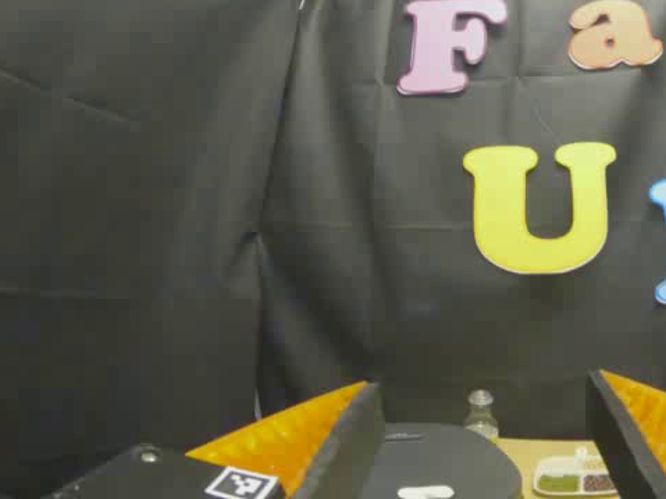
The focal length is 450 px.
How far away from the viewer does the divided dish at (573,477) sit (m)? 0.594 m, roughly.
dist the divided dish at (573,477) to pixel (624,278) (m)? 0.502 m
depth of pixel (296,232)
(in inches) Its depth is about 45.9 in.
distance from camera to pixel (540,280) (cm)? 89.4 cm or so.
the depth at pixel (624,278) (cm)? About 80.4 cm from the camera.
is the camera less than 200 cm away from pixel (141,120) Yes.
